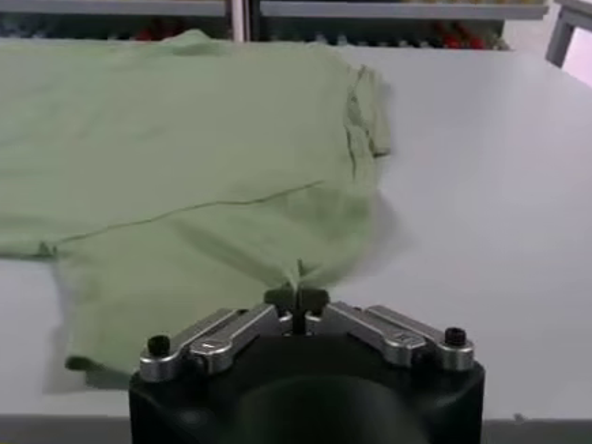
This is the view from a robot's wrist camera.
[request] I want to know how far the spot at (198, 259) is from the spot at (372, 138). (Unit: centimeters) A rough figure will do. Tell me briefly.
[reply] The spot at (198, 259) and the spot at (372, 138) sit about 21 centimeters from each other.
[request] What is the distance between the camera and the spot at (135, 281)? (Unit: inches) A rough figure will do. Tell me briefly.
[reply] The spot at (135, 281) has a depth from the camera of 9 inches.
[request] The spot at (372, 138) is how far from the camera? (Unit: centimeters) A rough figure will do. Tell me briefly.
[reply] The spot at (372, 138) is at a depth of 39 centimeters.
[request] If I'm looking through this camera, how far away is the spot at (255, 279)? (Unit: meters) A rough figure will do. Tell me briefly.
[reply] Measured from the camera, the spot at (255, 279) is 0.26 meters away.
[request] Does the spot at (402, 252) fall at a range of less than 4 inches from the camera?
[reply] nope
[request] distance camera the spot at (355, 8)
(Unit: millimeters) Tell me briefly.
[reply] The spot at (355, 8) is at a depth of 1342 millimeters.
